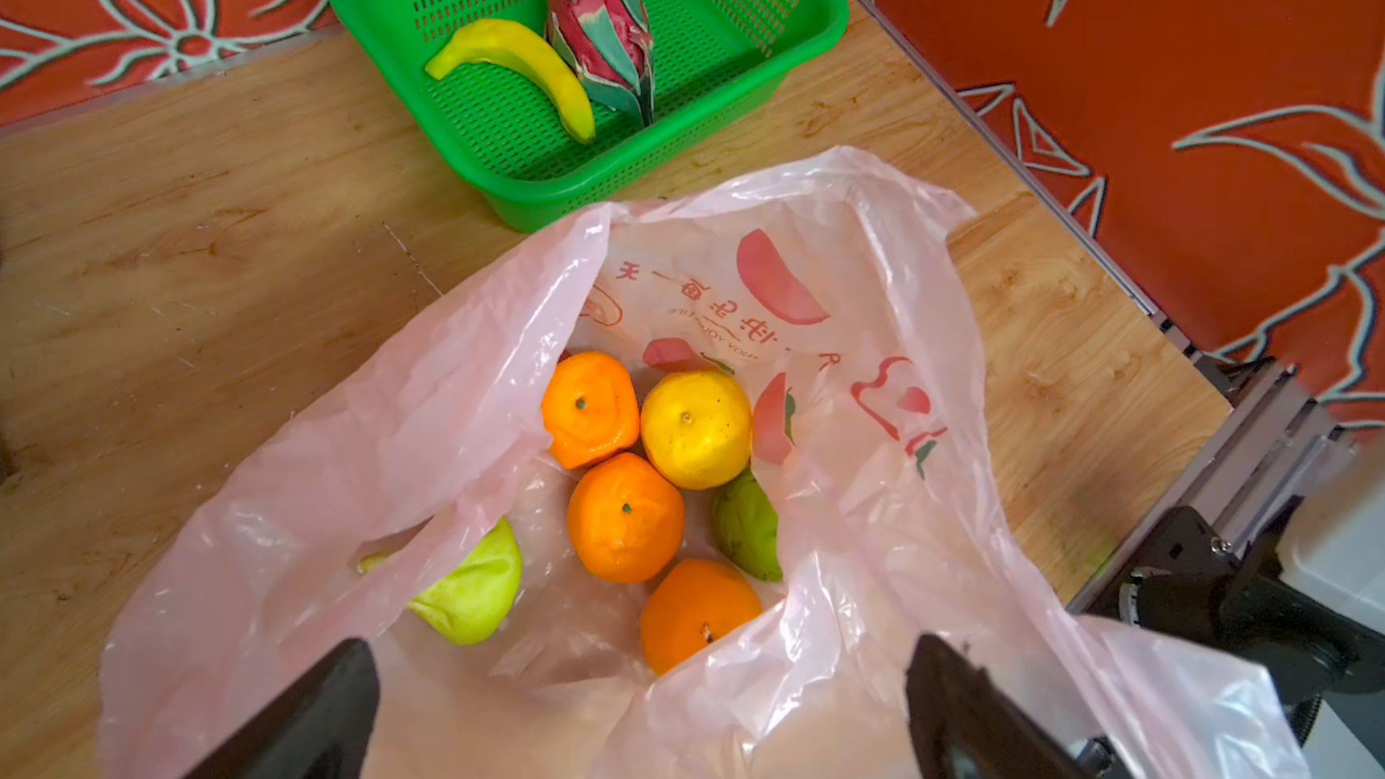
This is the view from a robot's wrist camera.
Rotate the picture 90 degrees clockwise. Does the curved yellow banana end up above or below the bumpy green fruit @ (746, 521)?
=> above
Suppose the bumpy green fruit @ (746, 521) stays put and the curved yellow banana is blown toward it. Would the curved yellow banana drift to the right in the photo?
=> yes
